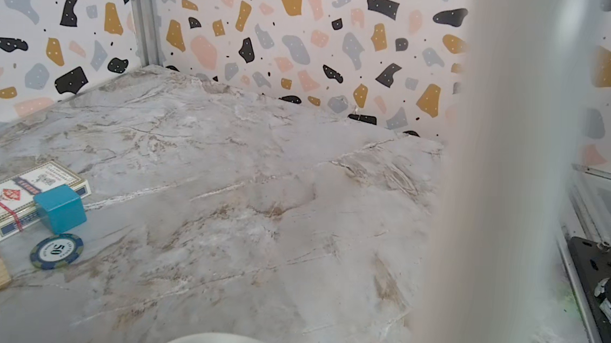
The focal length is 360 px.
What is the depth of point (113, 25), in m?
0.623
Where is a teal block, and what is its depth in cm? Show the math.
Position in the image: (60, 207)
Endpoints: (53, 188), (68, 229)
Size in pixels = sqrt((68 - 53)^2 + (229 - 188)^2) = 44 px
Physical size ≈ 4.0 cm
Distance from the camera = focal length * physical size / size in pixels = 360 * 4.0 / 44 = 32.7 cm
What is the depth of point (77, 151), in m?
0.455
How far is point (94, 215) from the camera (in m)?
0.374
